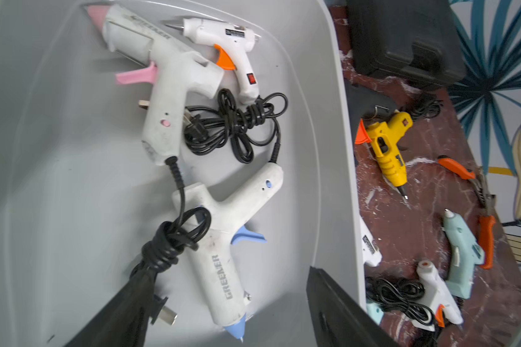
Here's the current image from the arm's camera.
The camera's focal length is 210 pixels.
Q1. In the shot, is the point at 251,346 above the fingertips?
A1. no

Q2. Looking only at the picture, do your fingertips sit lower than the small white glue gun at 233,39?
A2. yes

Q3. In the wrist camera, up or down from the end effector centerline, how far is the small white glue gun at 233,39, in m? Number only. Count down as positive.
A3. -0.098

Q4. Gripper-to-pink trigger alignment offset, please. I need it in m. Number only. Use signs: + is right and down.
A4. (-0.092, -0.063)

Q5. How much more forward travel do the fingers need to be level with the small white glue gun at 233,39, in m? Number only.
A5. 0.266

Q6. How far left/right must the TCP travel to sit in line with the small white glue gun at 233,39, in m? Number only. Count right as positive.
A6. 0.005

